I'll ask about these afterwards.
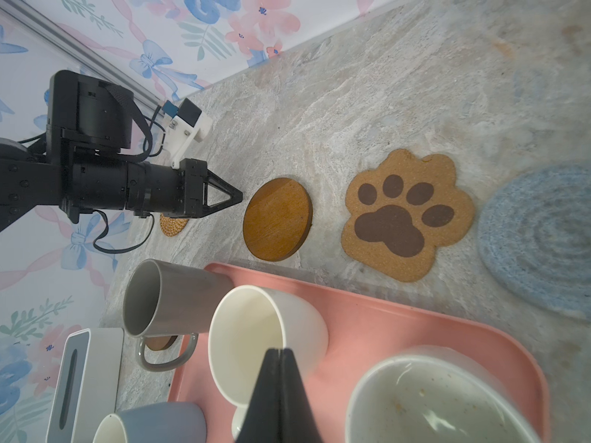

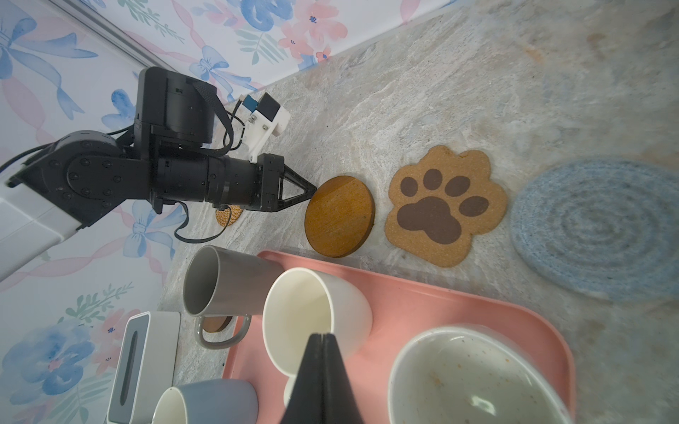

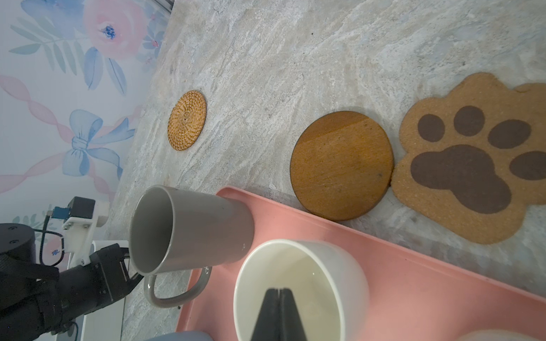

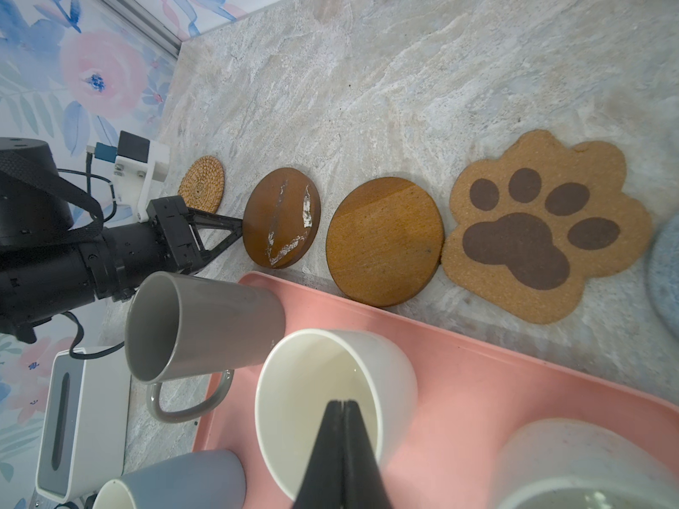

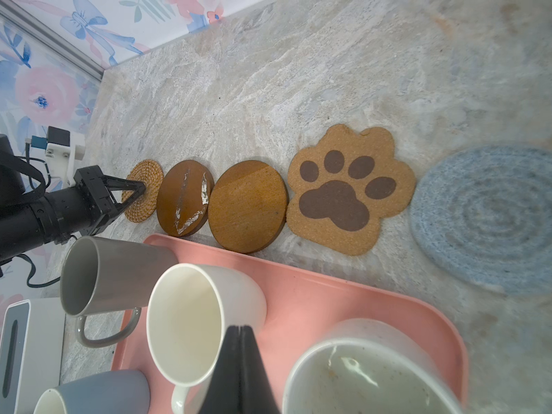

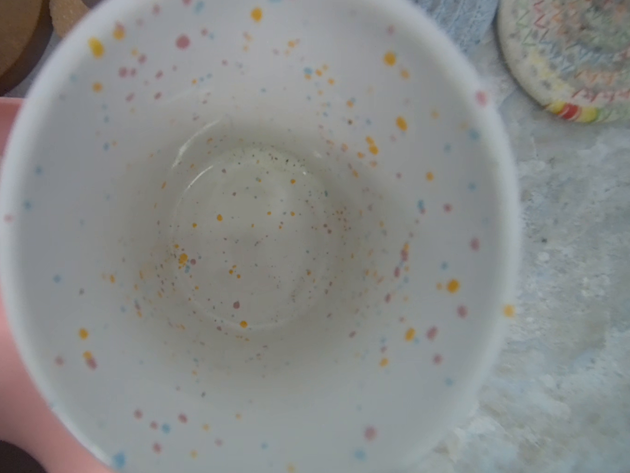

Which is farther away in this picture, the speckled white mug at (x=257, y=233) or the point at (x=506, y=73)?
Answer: The point at (x=506, y=73)
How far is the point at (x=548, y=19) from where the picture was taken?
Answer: ~180 mm
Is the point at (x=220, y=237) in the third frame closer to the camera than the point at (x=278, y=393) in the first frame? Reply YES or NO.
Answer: NO
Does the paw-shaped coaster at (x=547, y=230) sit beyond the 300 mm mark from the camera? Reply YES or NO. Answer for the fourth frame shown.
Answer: NO
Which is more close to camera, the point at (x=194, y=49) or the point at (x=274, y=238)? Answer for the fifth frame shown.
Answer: The point at (x=274, y=238)
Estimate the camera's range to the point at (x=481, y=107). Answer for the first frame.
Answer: ~247 mm
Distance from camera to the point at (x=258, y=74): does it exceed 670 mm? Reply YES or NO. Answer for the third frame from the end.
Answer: NO
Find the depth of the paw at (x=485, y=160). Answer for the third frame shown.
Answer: ~180 mm
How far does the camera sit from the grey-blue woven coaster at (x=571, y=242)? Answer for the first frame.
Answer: ~188 mm
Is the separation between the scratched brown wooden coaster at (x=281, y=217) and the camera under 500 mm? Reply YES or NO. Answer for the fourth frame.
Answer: YES
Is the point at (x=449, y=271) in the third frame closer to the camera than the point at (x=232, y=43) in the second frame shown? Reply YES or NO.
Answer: YES
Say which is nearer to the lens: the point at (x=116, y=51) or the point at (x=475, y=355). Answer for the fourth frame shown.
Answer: The point at (x=475, y=355)
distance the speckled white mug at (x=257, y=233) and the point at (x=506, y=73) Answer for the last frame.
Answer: ~150 mm
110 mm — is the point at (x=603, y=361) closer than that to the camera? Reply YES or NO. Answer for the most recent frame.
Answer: NO
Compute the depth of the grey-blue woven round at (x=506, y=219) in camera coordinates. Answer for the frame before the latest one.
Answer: ~198 mm
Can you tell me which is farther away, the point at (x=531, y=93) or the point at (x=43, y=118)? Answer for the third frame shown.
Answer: The point at (x=43, y=118)
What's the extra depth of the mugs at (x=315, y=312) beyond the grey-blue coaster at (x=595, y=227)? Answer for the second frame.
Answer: ~92 mm
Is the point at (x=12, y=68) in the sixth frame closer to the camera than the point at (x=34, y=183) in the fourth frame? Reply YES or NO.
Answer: YES
